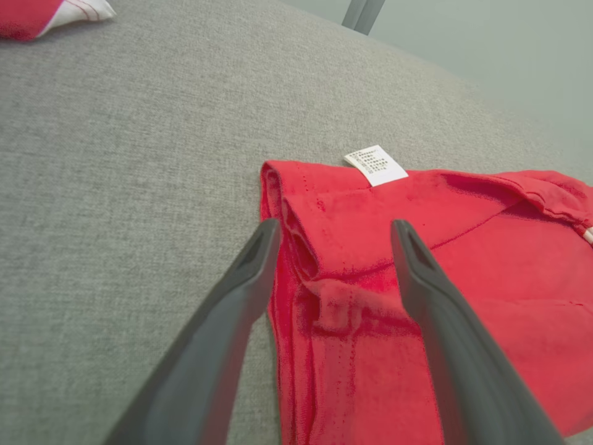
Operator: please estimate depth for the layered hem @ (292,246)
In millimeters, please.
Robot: Approximately 127 mm.
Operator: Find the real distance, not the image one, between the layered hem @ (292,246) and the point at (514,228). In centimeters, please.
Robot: 16.9 cm
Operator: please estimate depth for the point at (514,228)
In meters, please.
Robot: It's about 0.195 m away.
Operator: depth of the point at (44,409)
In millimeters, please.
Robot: Estimated at 91 mm.
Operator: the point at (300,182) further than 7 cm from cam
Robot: Yes.
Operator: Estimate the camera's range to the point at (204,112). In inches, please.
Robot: 6.4 in.
